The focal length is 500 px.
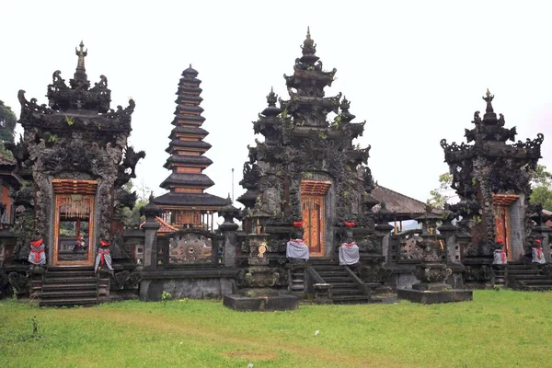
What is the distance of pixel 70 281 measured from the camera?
17.4 metres

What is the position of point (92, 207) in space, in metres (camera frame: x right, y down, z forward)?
(-7.06, 0.90, 19.36)

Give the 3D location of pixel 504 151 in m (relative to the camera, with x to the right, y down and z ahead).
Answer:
(11.14, -1.59, 24.52)

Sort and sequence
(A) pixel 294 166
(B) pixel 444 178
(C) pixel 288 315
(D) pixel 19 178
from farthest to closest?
(B) pixel 444 178 > (D) pixel 19 178 > (A) pixel 294 166 > (C) pixel 288 315

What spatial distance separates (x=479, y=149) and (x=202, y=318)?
16746mm

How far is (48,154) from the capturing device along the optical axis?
18.5 m

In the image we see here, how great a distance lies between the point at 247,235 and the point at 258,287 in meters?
2.97

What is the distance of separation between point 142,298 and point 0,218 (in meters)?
9.44

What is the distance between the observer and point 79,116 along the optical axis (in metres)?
19.4

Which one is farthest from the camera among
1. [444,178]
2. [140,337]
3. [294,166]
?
[444,178]

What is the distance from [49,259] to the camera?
59.5 ft

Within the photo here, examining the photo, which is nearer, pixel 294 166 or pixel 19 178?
pixel 294 166

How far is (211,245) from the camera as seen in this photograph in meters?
19.4

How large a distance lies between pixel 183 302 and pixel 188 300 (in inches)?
26.7

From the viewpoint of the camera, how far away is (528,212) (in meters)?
24.8

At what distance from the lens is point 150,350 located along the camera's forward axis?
9398mm

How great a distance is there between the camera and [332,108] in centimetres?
2273

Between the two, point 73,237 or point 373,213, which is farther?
point 73,237

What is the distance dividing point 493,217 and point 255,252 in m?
13.5

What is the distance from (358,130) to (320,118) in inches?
71.3

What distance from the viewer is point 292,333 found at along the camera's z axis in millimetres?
11430

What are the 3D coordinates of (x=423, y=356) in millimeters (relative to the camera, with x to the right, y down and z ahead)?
(2663, 3111, 9078)

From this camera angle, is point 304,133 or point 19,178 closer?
point 304,133
